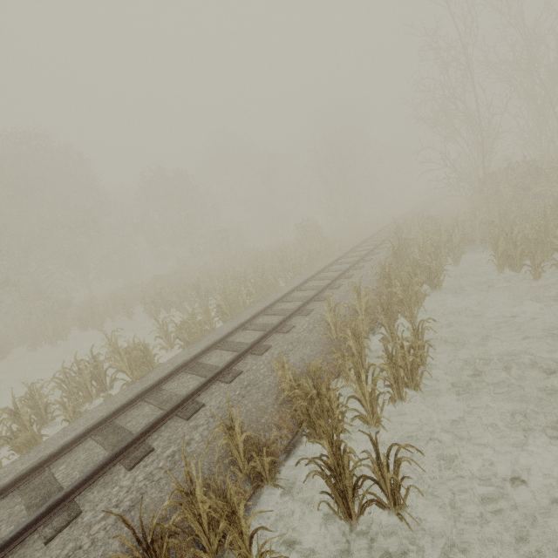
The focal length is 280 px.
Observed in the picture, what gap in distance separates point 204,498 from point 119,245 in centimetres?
3000

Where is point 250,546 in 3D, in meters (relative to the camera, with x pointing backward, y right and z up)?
(-3.58, -0.36, -3.43)

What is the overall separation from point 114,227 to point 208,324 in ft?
75.1

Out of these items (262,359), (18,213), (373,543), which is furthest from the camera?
(18,213)

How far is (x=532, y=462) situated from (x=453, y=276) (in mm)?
8305

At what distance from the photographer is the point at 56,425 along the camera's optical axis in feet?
30.0

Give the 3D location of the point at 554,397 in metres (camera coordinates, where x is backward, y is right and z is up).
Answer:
(-5.05, 4.98, -2.14)

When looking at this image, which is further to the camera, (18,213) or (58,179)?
(58,179)

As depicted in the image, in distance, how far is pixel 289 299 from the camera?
11.4m

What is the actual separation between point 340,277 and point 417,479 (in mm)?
8545

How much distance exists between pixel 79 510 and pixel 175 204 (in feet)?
89.4

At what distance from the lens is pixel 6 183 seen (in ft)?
60.2

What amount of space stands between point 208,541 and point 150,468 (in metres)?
1.67

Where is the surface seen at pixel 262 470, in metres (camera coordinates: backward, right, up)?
(-4.59, -0.27, -3.15)

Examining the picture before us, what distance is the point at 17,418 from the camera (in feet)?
24.8

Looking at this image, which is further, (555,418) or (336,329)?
(336,329)

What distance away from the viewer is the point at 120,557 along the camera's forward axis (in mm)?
3148

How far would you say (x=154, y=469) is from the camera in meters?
4.82

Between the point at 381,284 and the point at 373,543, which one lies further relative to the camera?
the point at 381,284

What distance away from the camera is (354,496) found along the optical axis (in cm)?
378

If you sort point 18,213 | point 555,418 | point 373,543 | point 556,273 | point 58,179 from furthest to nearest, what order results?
point 58,179 > point 18,213 > point 556,273 > point 555,418 > point 373,543

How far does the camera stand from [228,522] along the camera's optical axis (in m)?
3.18

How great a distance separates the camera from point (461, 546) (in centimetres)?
352
